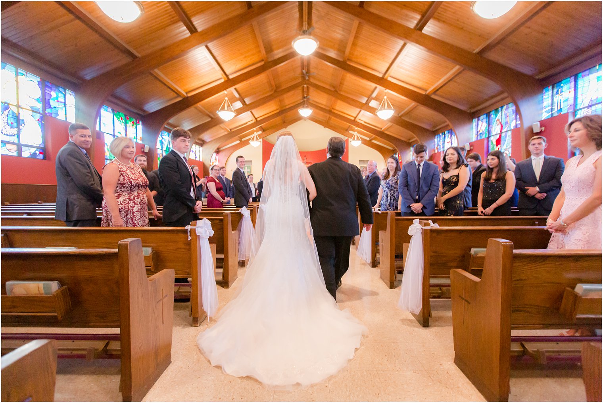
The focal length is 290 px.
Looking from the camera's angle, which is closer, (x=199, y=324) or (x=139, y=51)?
(x=199, y=324)

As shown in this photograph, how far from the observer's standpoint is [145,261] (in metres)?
2.12

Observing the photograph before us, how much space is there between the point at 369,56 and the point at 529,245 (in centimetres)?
696

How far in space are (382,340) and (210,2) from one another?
615cm

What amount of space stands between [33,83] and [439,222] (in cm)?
746

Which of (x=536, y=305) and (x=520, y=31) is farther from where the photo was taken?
(x=520, y=31)

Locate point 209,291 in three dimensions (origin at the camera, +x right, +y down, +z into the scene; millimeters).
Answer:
(-722, 707, 2305)

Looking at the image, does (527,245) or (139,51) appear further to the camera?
(139,51)

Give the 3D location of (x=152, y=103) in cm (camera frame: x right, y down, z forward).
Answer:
(-438, -288, 863)

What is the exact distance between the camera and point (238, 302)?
2.02 m

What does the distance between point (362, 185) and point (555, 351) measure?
1605 mm

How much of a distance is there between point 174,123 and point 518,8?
1017 cm

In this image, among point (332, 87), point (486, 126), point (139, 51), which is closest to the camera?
point (139, 51)

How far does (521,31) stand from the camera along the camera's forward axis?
5.25 metres

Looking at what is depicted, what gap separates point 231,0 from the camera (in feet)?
18.2

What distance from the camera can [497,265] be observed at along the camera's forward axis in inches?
52.4

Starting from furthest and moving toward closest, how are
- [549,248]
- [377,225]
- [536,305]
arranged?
[377,225] → [549,248] → [536,305]

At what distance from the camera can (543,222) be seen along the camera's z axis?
2746 millimetres

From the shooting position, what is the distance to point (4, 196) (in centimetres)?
509

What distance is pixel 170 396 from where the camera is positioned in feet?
4.76

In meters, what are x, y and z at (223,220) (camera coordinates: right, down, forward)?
(-0.81, 0.20, 3.04)

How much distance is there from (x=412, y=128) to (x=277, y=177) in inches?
414

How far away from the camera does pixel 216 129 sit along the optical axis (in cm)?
1328
